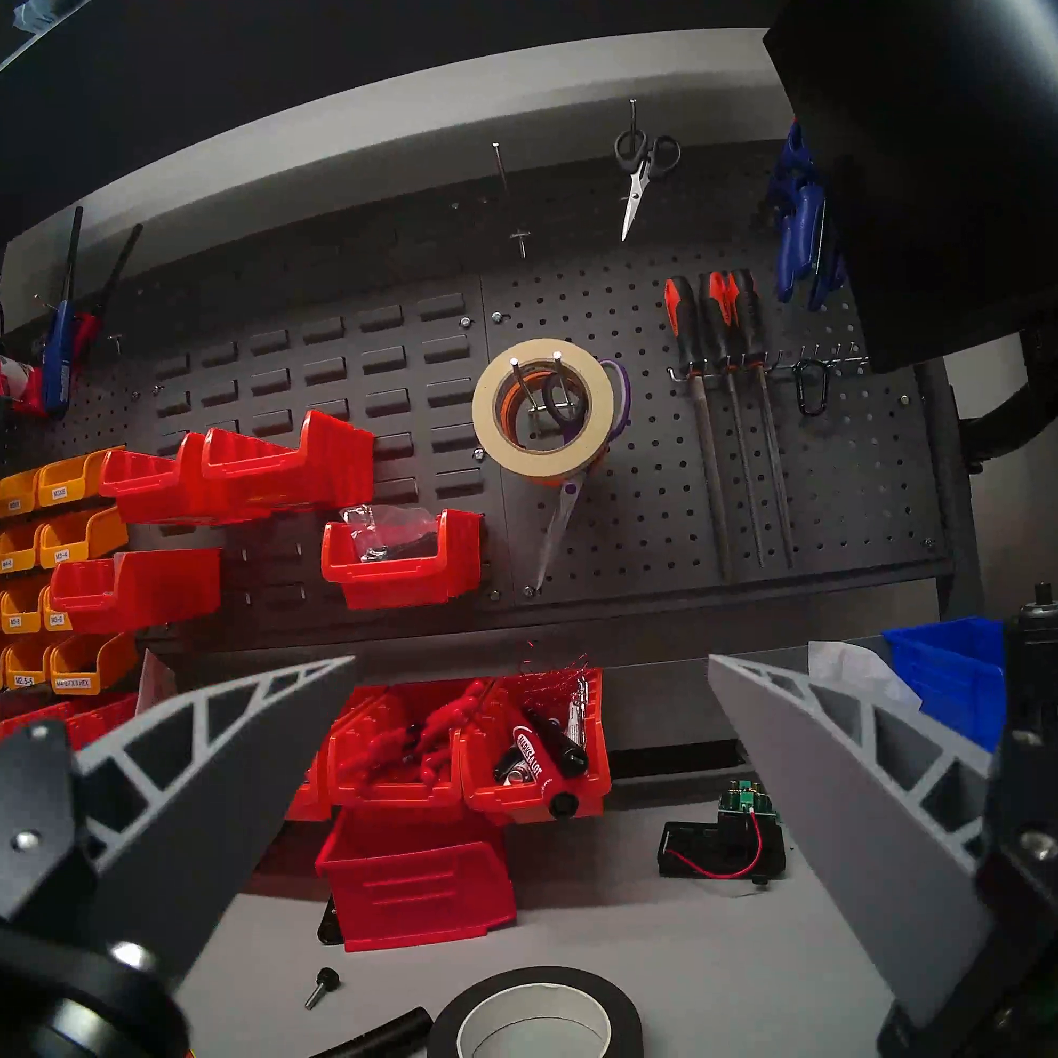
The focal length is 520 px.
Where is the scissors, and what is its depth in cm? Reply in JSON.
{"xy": [643, 155], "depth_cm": 44.5}
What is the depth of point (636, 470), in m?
0.541
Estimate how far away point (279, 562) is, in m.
0.582
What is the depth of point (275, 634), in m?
0.578
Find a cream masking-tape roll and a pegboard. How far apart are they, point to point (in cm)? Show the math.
Cream masking-tape roll: at (496, 391), depth ≈ 42.4 cm
Pegboard: at (255, 332), depth ≈ 60.3 cm
Offset in the image plane ≈ 33.5 cm
Depth offset = 60.3 - 42.4 = 17.9 cm
Straight-line distance = √(offset in the image plane² + depth offset²) = √(33.5² + 17.9²) = 38.0 cm
